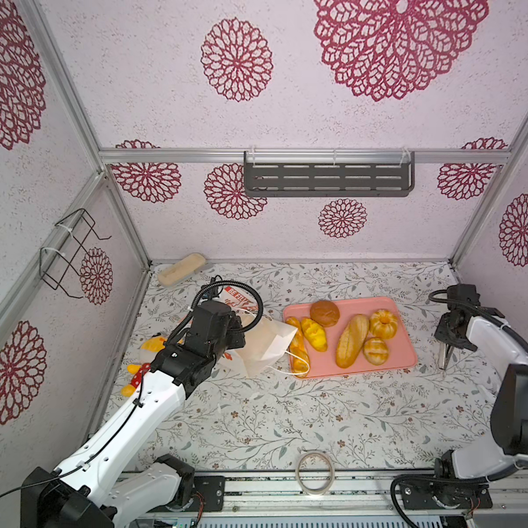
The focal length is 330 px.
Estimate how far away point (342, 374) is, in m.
0.957
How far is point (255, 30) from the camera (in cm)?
73.7
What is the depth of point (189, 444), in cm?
83.0
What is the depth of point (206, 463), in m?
0.803
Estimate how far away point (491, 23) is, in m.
0.728
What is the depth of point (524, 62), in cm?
79.1
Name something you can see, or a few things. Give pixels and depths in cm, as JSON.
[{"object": "clear tape roll", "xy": [331, 464], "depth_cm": 78.0}]
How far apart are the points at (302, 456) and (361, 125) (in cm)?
88.0
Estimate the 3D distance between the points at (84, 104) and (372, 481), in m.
1.204
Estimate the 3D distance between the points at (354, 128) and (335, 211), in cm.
28.5
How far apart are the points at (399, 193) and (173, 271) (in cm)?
78.7
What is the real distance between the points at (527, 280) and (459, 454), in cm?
55.8
